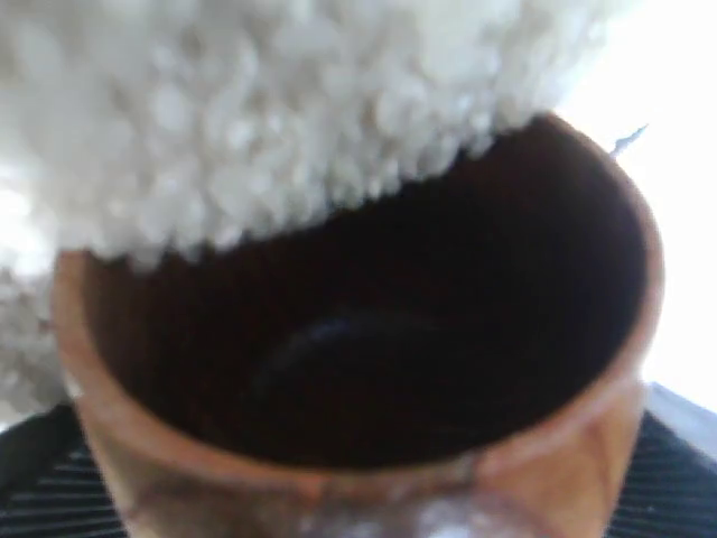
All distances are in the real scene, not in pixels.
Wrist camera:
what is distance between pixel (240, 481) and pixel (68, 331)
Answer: Somewhere around 2.7 cm.
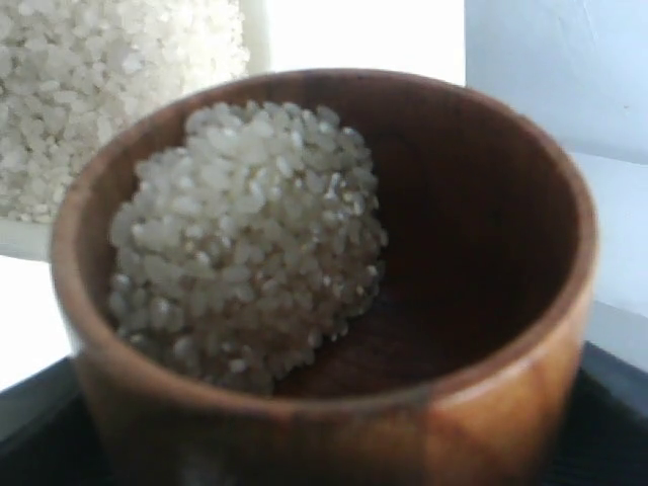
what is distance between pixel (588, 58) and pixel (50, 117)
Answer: Somewhere around 49.4 cm.
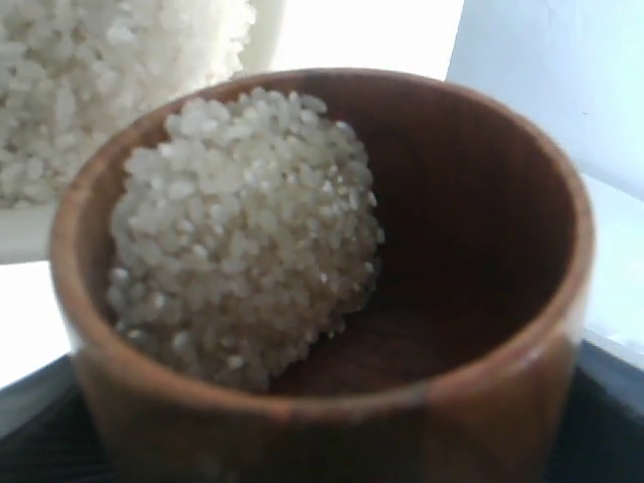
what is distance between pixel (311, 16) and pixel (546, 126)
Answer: Somewhere around 36.0 cm.
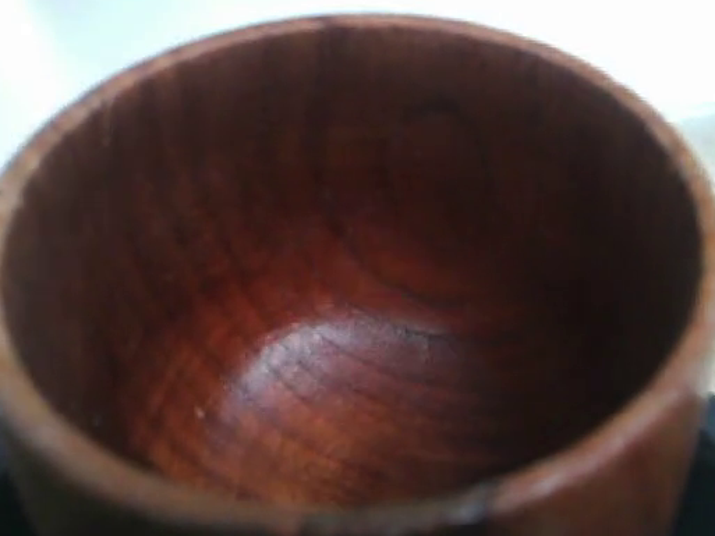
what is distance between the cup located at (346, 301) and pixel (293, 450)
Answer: Somewhere around 2.5 cm.
